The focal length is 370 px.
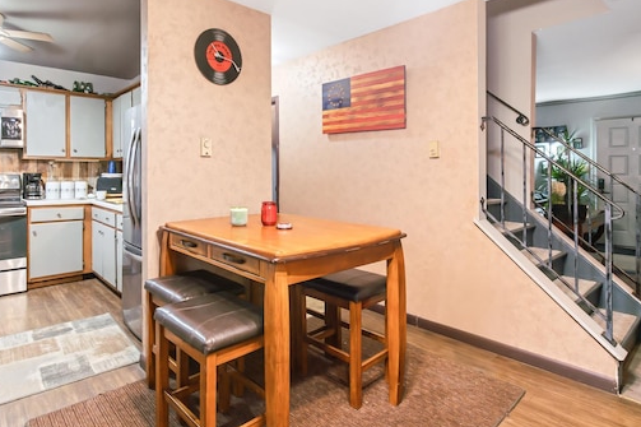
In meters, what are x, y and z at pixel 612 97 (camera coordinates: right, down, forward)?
(4.60, -1.86, 6.28)

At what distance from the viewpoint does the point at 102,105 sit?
4.12m

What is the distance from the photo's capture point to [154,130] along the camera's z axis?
83.9 inches

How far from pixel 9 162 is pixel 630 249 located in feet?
27.0

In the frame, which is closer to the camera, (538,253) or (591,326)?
(591,326)

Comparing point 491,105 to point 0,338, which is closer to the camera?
point 0,338

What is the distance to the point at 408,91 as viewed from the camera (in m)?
2.94

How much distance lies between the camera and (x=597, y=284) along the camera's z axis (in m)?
2.88

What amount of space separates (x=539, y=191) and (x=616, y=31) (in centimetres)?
172

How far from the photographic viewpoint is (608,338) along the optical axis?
225cm

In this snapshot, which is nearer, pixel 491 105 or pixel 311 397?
pixel 311 397

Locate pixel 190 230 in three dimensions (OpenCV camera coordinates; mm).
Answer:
(-675, 83, 1868)

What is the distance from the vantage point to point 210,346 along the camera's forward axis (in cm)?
131

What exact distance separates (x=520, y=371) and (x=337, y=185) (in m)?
1.96

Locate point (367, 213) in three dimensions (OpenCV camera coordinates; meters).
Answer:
(0.40, -0.01, 3.31)

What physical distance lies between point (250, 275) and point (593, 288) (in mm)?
2556

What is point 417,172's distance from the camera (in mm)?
2959

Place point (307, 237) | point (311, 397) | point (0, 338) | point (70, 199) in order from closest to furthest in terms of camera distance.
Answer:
point (307, 237) < point (311, 397) < point (0, 338) < point (70, 199)

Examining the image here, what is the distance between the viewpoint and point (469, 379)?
2270 millimetres

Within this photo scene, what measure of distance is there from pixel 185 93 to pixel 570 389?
2804 millimetres

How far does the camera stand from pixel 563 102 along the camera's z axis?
6748 mm

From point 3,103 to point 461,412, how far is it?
185 inches

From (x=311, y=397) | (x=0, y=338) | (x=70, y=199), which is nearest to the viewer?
(x=311, y=397)
